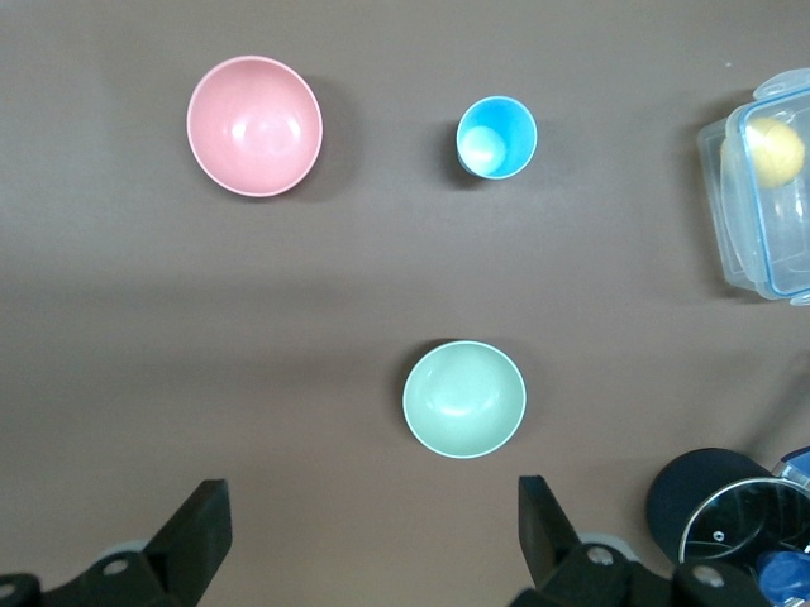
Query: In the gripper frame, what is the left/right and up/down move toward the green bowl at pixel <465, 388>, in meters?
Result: 0.081 to the right and 0.085 down
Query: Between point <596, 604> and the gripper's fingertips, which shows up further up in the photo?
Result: the gripper's fingertips
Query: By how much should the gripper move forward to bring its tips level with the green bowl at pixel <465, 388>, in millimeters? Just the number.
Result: 401
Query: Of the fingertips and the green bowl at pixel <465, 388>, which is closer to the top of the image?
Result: the green bowl at pixel <465, 388>
